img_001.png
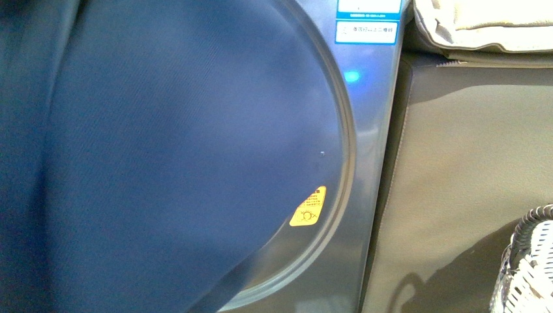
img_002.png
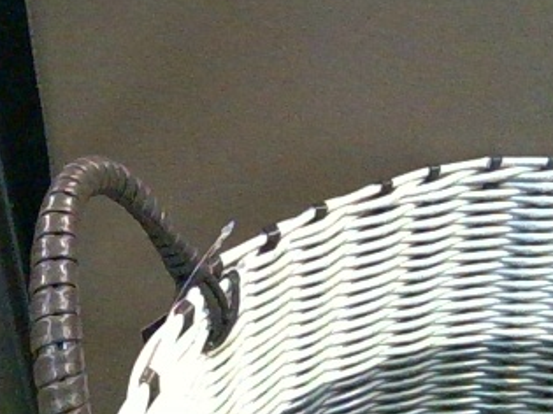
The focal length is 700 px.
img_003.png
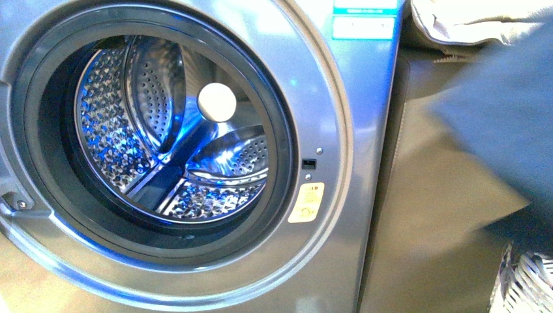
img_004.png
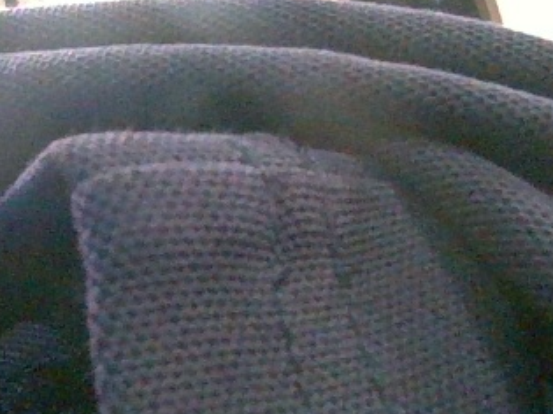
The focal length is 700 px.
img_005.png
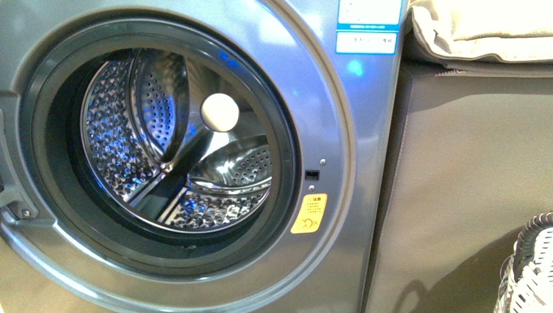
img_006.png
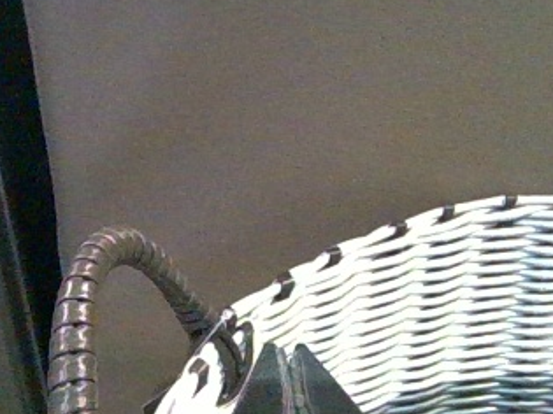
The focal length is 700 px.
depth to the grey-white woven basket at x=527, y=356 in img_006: 416 millimeters
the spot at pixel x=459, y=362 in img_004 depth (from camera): 69 millimeters
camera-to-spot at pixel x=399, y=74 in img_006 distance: 339 millimeters
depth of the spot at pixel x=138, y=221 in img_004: 59 millimeters
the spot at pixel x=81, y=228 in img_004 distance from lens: 54 millimeters
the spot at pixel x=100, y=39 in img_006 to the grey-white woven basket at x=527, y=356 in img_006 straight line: 296 millimeters
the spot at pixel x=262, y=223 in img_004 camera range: 64 millimeters
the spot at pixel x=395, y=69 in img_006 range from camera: 337 millimeters
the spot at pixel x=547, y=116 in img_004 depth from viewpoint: 71 millimeters
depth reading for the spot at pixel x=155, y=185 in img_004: 61 millimeters
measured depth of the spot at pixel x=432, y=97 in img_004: 72 millimeters
